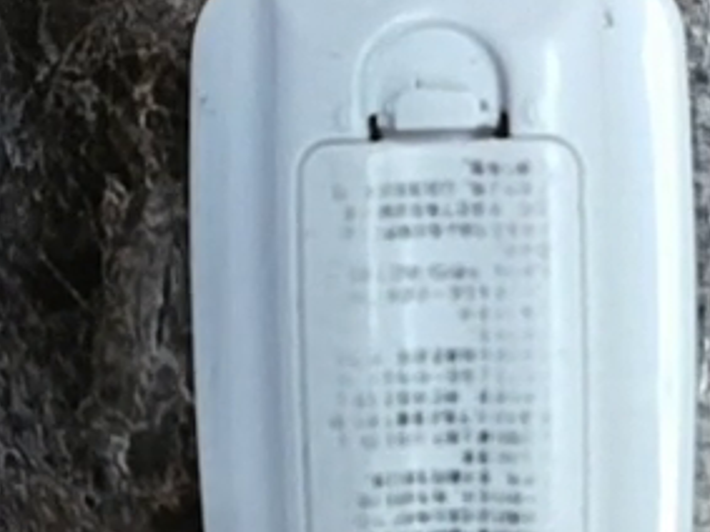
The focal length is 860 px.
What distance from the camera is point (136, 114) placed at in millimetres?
100

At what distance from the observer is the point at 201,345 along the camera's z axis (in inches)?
3.13

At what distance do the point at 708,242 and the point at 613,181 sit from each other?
1.02 inches

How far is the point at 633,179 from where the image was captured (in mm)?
74

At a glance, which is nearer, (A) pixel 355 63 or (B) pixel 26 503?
(A) pixel 355 63

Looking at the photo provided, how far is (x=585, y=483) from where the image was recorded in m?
0.071

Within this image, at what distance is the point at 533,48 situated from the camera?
0.240 ft

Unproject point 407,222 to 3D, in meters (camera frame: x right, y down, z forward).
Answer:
(0.004, -0.004, 0.073)

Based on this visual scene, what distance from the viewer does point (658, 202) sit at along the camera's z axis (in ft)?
0.243

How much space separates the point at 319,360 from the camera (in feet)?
0.239

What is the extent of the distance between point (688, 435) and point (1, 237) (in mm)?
82

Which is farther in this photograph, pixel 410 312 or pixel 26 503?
pixel 26 503

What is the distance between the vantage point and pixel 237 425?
77 millimetres

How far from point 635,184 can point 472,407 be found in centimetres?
2.5

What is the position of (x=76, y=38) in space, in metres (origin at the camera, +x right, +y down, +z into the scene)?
(-0.035, -0.028, 0.101)

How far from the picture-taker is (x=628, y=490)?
72 mm

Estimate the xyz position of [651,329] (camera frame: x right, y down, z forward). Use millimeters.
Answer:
(26, 6, 74)

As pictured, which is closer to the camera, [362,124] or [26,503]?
[362,124]

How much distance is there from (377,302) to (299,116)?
1.8cm

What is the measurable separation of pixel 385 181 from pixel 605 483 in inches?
1.28
